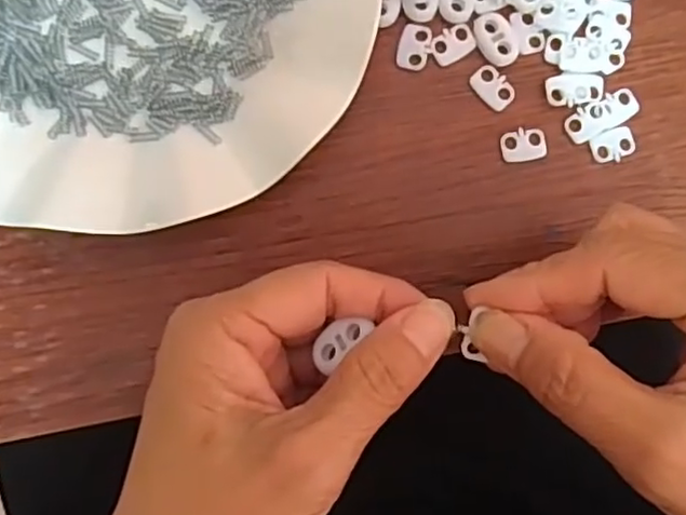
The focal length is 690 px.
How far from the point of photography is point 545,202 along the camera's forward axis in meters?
0.28

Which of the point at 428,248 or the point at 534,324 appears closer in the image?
the point at 534,324

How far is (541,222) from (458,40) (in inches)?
3.24

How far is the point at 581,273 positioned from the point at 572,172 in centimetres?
9.9

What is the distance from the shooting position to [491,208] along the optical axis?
276 millimetres

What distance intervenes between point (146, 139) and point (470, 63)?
0.13 meters

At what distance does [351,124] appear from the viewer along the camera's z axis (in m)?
0.28

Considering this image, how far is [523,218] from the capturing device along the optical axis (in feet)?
0.90

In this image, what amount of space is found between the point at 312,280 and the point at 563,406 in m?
0.08

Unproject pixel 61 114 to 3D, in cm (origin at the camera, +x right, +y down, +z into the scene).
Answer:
(-10.3, -5.4, 26.5)

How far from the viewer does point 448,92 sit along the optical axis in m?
0.28

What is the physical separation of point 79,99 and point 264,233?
85 mm

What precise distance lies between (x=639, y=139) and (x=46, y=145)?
0.23 m

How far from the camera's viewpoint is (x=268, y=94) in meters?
0.26

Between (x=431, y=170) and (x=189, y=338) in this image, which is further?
(x=431, y=170)

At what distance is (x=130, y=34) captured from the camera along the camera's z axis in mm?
269

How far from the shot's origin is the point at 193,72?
267 mm

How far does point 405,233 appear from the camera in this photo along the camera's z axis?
0.904 feet

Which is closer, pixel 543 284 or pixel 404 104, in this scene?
pixel 543 284

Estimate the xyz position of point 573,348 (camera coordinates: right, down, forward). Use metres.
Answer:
(0.064, 0.025, 0.188)

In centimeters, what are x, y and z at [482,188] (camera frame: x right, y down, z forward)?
(5.8, -2.9, 27.6)
